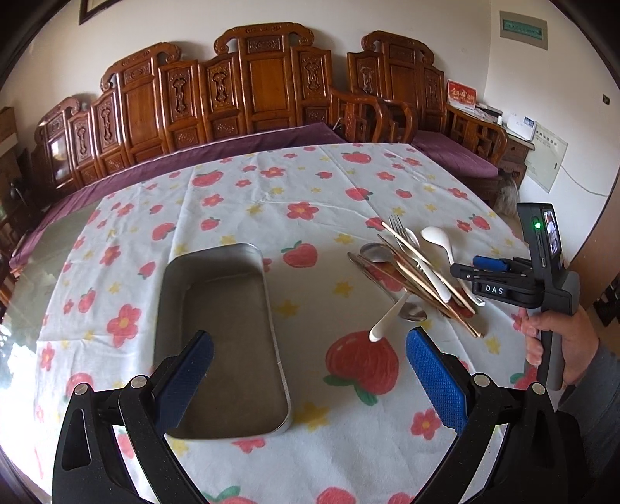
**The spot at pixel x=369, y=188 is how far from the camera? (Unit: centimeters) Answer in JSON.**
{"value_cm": 46.8}

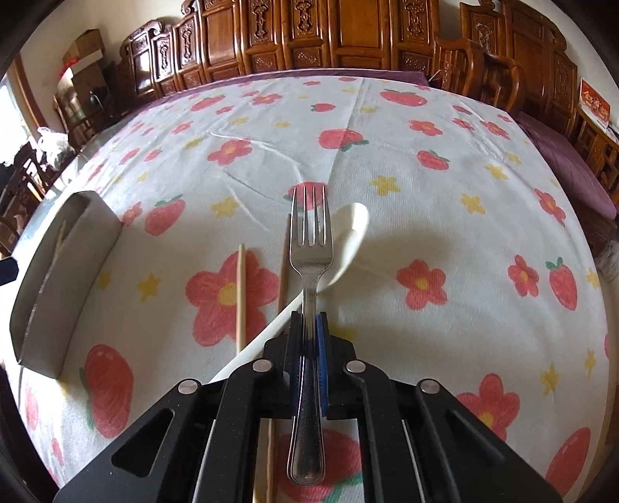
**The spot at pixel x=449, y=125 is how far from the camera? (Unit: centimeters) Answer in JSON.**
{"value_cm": 24.4}

